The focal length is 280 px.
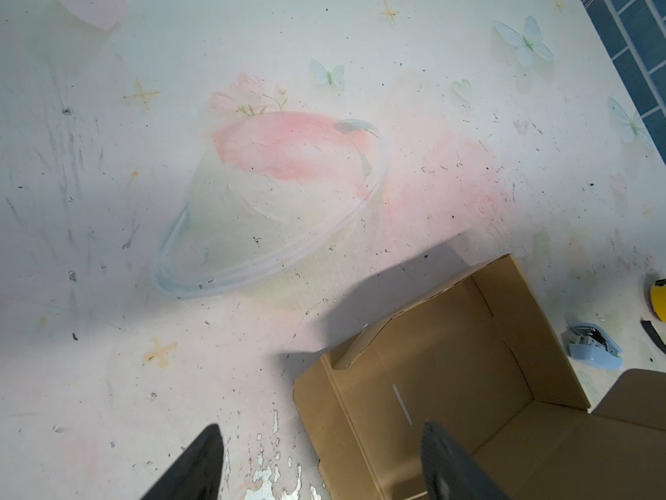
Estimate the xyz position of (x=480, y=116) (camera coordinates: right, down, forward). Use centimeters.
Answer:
(20.1, -16.8, 40.9)

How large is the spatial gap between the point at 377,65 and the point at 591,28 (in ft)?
1.617

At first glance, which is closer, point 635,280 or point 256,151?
point 256,151

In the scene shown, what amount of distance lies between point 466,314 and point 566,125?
0.363 metres

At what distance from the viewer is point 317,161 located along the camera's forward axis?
305mm

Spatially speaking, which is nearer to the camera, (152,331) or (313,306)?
(152,331)

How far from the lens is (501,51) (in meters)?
0.465

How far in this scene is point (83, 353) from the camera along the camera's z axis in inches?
7.66

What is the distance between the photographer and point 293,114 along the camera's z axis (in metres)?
0.312

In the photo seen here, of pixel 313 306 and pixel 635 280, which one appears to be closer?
pixel 313 306

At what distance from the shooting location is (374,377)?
0.257 meters

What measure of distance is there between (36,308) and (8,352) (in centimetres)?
3.2

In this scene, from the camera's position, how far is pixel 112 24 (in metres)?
0.275

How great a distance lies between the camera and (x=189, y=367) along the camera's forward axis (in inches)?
8.39

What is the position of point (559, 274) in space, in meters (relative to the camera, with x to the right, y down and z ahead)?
(0.291, 0.031, 0.375)

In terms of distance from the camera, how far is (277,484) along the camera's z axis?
209 millimetres

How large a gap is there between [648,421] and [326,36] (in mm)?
461

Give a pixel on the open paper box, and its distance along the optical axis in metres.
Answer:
(441, 390), 0.274 metres
